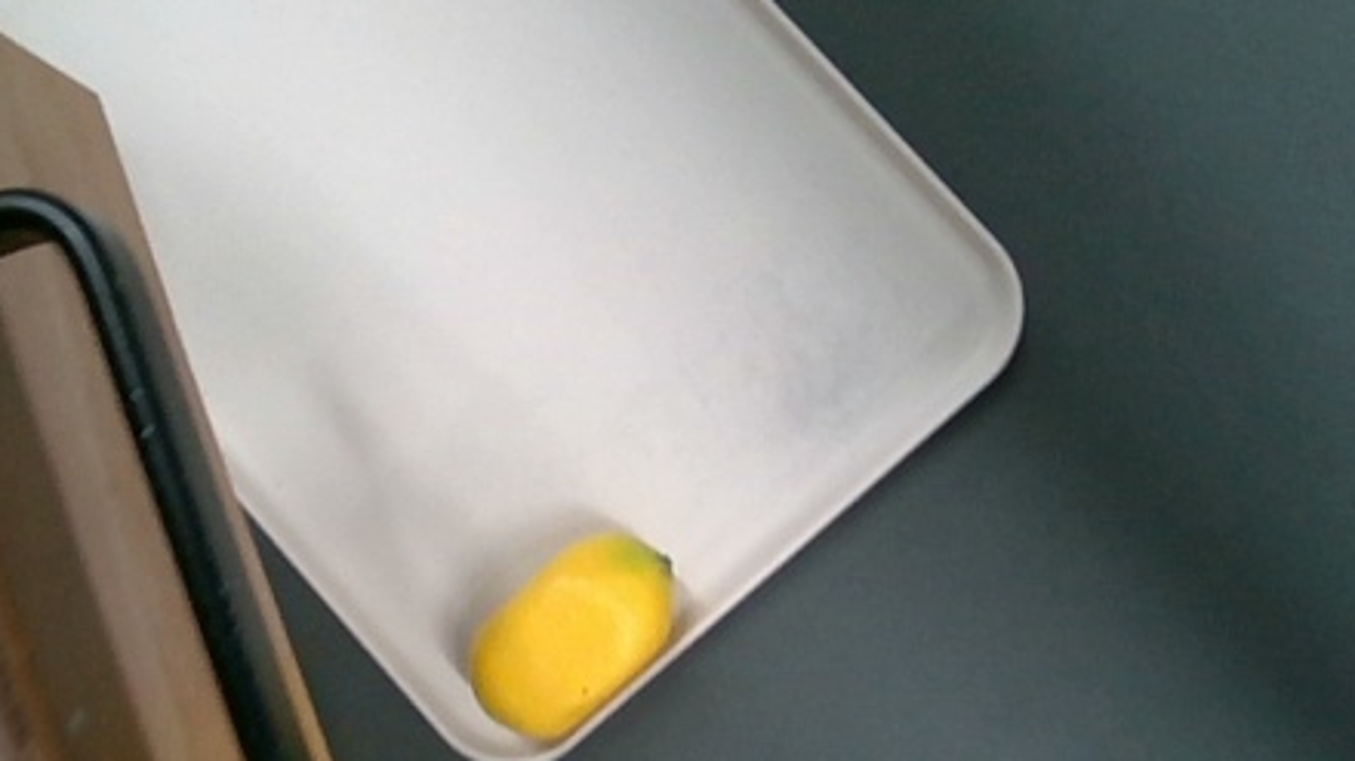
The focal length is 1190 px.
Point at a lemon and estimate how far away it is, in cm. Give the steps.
Pixel: (589, 623)
Opposite edges: (490, 713), (662, 554)
Span in pixels = sqrt((662 - 490)**2 + (713 - 554)**2) = 234 px
Real span ~ 8.1 cm
Distance from the camera = focal length * real span / span in pixels = 1190 * 8.1 / 234 = 41.2 cm
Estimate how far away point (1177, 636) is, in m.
0.420
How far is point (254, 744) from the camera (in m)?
0.182
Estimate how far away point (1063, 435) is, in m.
0.422
